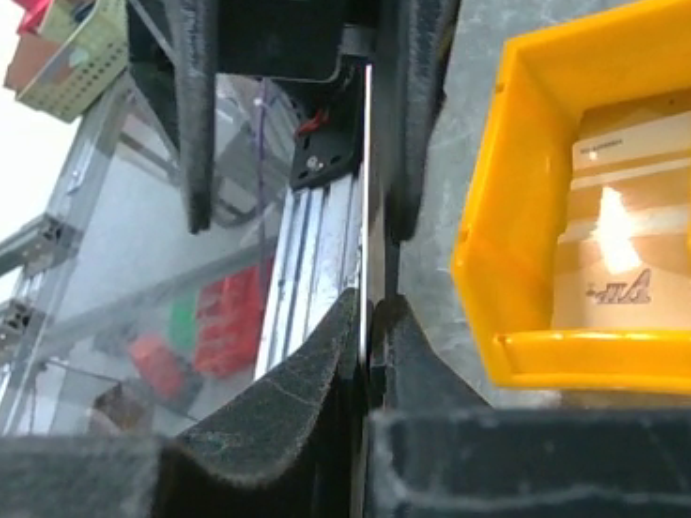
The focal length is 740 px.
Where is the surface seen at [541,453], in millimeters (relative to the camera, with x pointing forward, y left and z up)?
(33, -9, -9)

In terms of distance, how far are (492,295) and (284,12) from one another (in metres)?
0.19

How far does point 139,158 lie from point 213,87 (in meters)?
0.78

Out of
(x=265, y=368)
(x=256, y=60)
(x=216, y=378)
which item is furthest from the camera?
(x=216, y=378)

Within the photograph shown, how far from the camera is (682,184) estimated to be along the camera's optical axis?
1.138 feet

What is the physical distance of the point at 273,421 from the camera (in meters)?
0.09

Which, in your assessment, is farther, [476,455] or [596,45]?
[596,45]

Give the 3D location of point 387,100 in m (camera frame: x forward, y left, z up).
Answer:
(0.179, -0.011, 0.039)

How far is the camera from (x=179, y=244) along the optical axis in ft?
2.41

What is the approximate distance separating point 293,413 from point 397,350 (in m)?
0.03

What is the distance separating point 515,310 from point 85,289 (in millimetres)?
596

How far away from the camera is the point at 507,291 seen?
35.4cm

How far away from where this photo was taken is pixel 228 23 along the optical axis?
0.20 meters

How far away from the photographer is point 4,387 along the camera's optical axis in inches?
32.74

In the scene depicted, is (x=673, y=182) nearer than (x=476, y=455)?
No

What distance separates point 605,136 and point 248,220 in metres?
0.36

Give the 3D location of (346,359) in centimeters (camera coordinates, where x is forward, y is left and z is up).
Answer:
(10.6, 0.0, -1.4)

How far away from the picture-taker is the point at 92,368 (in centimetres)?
73.1

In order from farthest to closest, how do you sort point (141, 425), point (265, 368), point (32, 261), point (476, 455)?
point (32, 261), point (141, 425), point (265, 368), point (476, 455)

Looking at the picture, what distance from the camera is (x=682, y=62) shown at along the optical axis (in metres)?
0.35

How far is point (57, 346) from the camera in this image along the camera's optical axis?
809mm

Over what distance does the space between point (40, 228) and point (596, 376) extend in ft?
2.55

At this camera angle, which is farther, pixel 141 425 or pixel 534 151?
pixel 141 425
